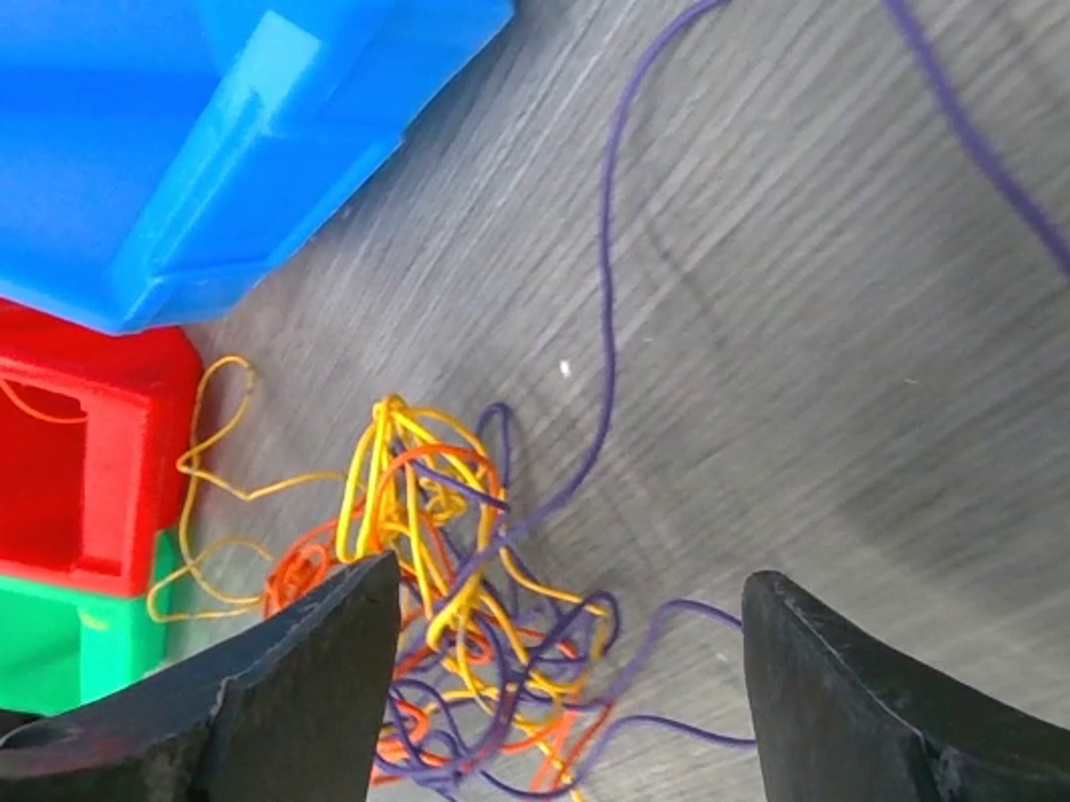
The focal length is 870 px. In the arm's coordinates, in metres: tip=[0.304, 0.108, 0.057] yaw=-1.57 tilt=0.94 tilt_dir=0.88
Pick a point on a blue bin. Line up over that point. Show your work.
Blue bin: at (91, 152)
Going straight down, the gripper lands at: (726, 519)
Gap right in the picture ≈ -0.176 m
Gap up in the picture ≈ 0.073 m
Picture right, in the arm's axes = (cos(yaw), sin(yaw)) = (cos(-1.57), sin(-1.57)) = (0.001, -1.000)
Picture up, in the arm's axes = (-sin(yaw), cos(yaw)) = (1.000, 0.001)
Move = gap right × picture right + gap up × picture up = -0.176 × (0.001, -1.000) + 0.073 × (1.000, 0.001) = (0.073, 0.176) m
Goal = tip + move = (0.304, 0.108) + (0.073, 0.176) = (0.377, 0.284) m
Length of the move = √(0.073² + 0.176²) = 0.191 m
Lined up before moving (within 0.02 m)? 0.191 ≥ 0.02, so no
